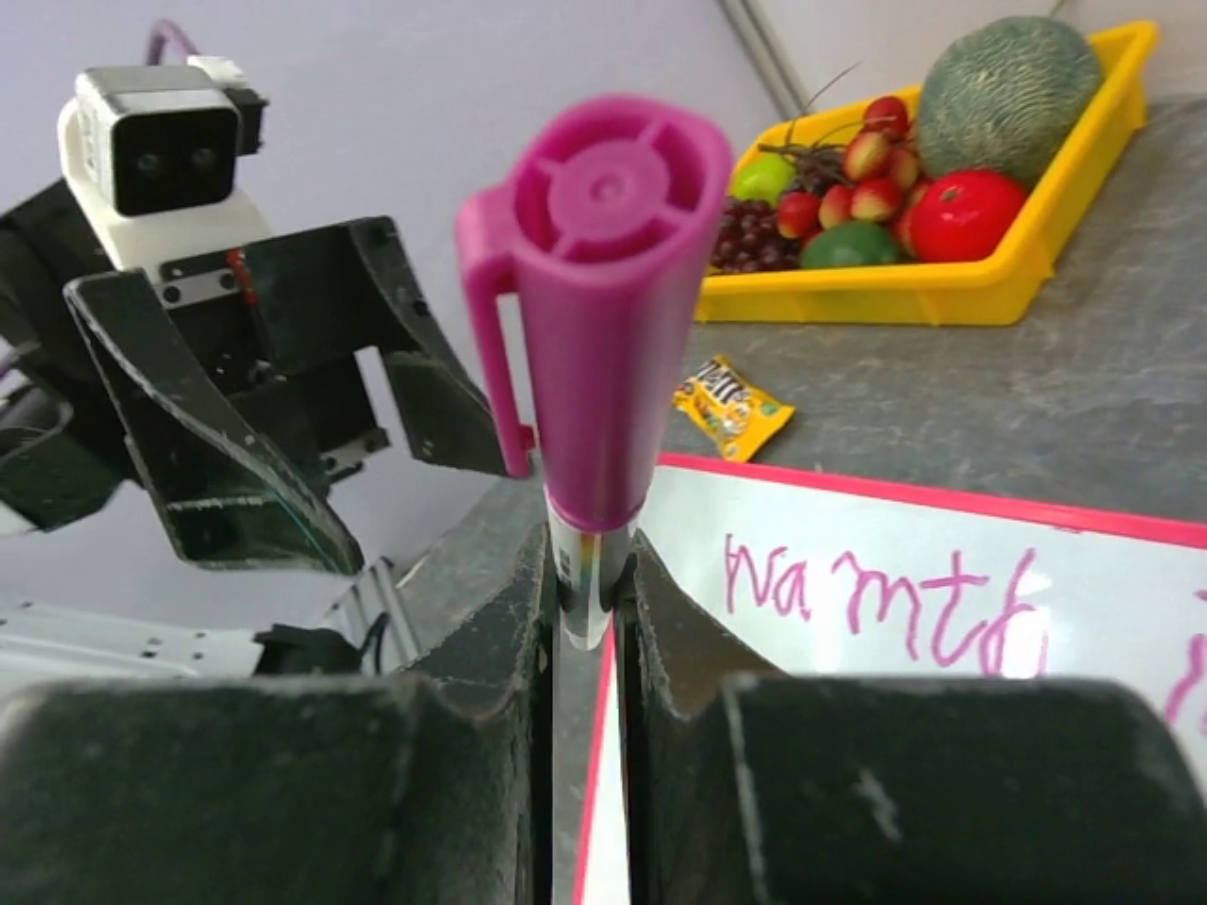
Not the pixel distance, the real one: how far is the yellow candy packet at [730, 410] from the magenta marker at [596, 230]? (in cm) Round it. Looks like 54cm.
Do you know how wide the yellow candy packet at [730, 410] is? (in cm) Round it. 5cm or so.
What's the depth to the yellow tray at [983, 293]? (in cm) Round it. It's 47cm away.
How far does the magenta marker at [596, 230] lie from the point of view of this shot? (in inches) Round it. The camera is 2in from the magenta marker at [596, 230].
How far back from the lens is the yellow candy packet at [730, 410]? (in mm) 584mm.
